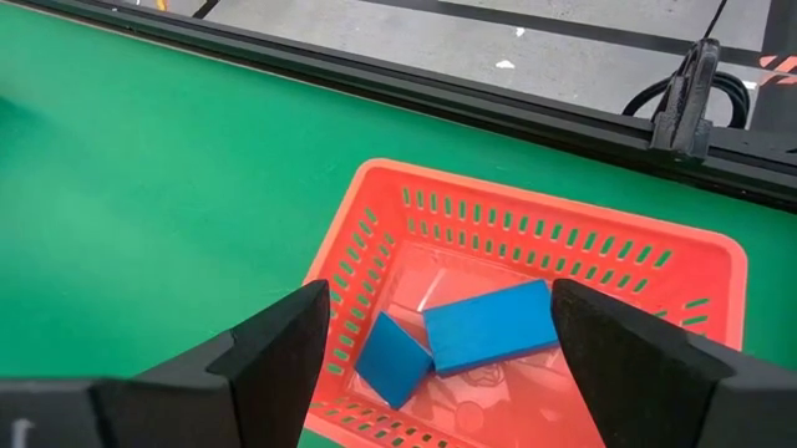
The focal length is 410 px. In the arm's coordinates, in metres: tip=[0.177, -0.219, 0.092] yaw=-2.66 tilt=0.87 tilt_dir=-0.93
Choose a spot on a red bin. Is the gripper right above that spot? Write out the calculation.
Red bin: at (536, 237)
Spot straight below the gripper: (458, 353)
Error right in the picture ≈ 0.037 m
Error up in the picture ≈ 0.044 m
Picture right, in the arm's axes = (cos(yaw), sin(yaw)) = (cos(-2.66), sin(-2.66)) = (-0.886, -0.463)
Picture up, in the arm's axes = (-sin(yaw), cos(yaw)) = (0.463, -0.886)
Move = error right * picture right + error up * picture up = 0.037 * (-0.886, -0.463) + 0.044 * (0.463, -0.886) = (-0.012, -0.056) m
New position = tip + move = (0.177, -0.219) + (-0.012, -0.056) = (0.165, -0.275) m
Length of the move = sqrt((-0.012)^2 + (-0.056)^2) = 0.057 m
Lined up (within 0.02 m)? 0.057 >= 0.02, so no
